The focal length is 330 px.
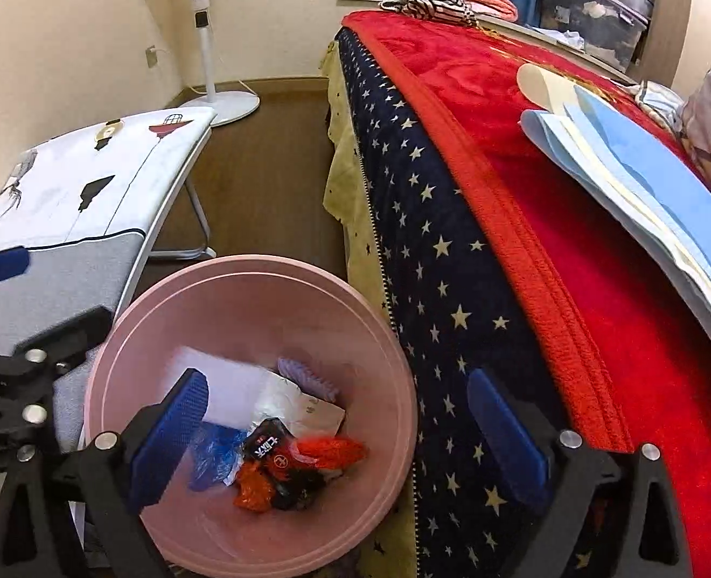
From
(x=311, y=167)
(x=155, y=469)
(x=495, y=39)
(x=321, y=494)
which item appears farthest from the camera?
(x=311, y=167)

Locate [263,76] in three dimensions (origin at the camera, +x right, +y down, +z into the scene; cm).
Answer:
(-41.0, -97.8, 125.1)

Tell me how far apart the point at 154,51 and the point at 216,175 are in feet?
2.256

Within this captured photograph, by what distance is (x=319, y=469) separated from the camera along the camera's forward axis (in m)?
0.350

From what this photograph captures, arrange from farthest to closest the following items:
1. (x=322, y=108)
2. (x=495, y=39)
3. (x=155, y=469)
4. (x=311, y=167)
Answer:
(x=322, y=108), (x=311, y=167), (x=495, y=39), (x=155, y=469)

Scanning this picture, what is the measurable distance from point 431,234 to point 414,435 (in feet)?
0.413

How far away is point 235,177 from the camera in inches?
36.03

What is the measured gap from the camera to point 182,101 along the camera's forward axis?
1178 millimetres

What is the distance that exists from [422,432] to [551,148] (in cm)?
17.5

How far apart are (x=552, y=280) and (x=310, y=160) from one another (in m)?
1.008

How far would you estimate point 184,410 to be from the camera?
88mm

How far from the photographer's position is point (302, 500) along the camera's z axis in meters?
0.338

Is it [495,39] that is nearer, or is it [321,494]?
[321,494]

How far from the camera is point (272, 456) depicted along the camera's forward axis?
34.2 centimetres

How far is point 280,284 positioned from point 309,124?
108.9cm

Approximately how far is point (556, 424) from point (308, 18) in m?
1.566

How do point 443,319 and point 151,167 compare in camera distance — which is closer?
point 443,319

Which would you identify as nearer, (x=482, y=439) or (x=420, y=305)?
(x=482, y=439)

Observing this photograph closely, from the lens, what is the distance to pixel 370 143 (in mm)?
286

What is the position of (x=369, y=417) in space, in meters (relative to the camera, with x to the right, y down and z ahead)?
(0.013, 0.112, 0.274)

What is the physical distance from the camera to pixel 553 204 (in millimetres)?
137

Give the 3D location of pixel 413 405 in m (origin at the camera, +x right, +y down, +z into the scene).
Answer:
(0.039, 0.077, 0.209)

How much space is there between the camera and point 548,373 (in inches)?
3.84
